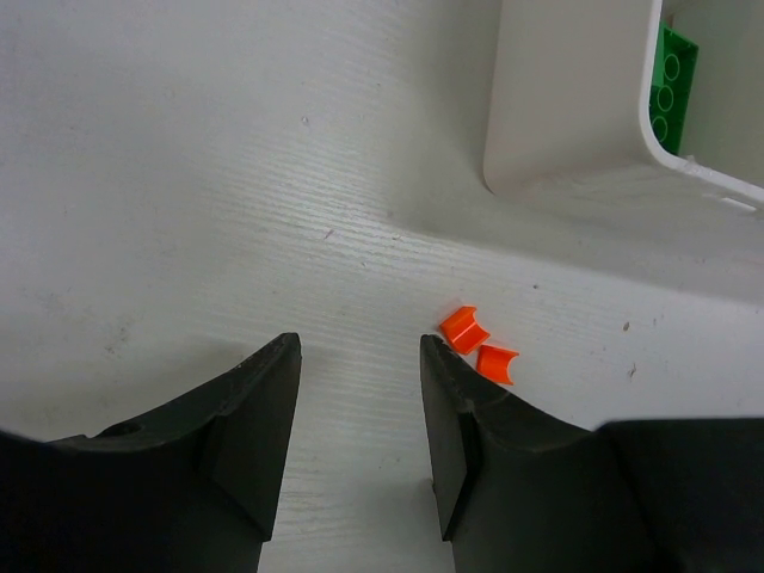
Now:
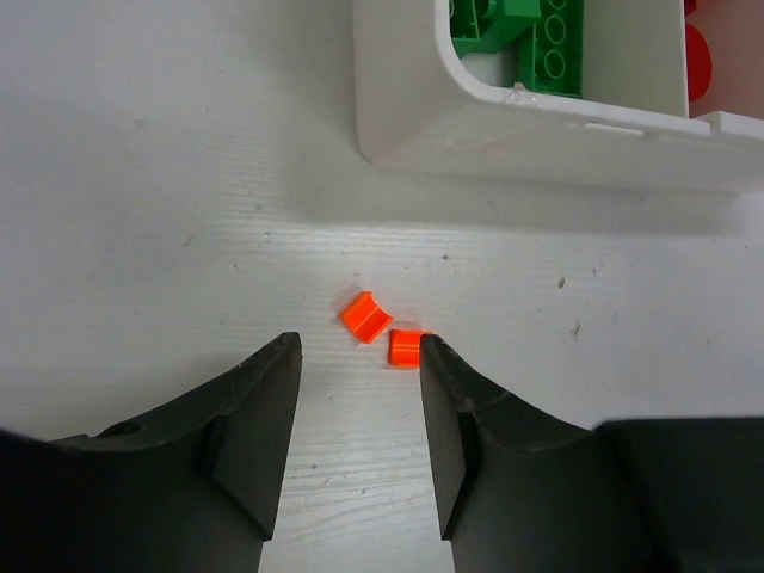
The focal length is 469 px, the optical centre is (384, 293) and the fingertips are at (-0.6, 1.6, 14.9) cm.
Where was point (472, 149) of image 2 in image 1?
[598, 198]
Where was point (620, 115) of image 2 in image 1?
[757, 194]
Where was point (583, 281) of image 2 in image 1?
[644, 328]
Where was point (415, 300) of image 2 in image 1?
[505, 322]
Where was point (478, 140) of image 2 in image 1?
[614, 192]
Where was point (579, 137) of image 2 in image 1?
[704, 205]
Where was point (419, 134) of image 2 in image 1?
[565, 178]
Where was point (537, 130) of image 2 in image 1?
[676, 194]
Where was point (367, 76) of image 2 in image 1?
[509, 114]
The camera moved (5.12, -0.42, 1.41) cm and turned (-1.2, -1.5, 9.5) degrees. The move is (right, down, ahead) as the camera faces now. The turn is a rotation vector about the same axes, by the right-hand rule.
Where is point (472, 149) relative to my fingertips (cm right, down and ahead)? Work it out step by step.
Match in image 1: (598, 198)
Lens distortion: small
Without the rotation = (598, 198) rotated by (1.2, 1.5, -9.5) degrees = (594, 151)
Shift in x = 594 - 472 = 122 px
Pixels from centre = 594 - 384 = 210 px
Depth = (focal length * move right - pixels from centre * move ahead) / shift = (469 * 5.12 - 210 * 1.41) / 122 = (2401.28 - 296.1) / 122 = 2105.18 / 122 = 17.3 cm
Right of the camera = (x - centre x) * depth / focal length = (472 - 384) * 17.3 / 469 = 3.2 cm
Down from the camera = (y - centre y) * depth / focal length = (149 - 293) * 17.3 / 469 = -5.3 cm
From the fingertips = (right, down, depth) - fingertips = (3.2, -5.3, 17.3) - (-0.6, 1.6, 14.9) = (3.8, -6.9, 2.4) cm
If I closed now, would that point be between the fingertips? no
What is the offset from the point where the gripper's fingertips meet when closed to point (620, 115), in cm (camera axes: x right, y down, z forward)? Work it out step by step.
Match in image 1: (757, 194)
Lens distortion: small
Without the rotation = (757, 194) rotated by (1.2, 1.5, -9.5) degrees = (757, 118)
Shift in x = 757 - 620 = 137 px
Pixels from centre = 757 - 384 = 373 px
Depth = (focal length * move right - pixels from centre * move ahead) / shift = (469 * 5.12 - 373 * 1.41) / 137 = (2401.28 - 525.93) / 137 = 1875.35 / 137 = 13.7 cm
Right of the camera = (x - centre x) * depth / focal length = (620 - 384) * 13.7 / 469 = 6.9 cm
Down from the camera = (y - centre y) * depth / focal length = (115 - 293) * 13.7 / 469 = -5.2 cm
From the fingertips = (right, down, depth) - fingertips = (6.9, -5.2, 13.7) - (-0.6, 1.6, 14.9) = (7.5, -6.8, -1.2) cm
If I closed now, would that point be between the fingertips? no
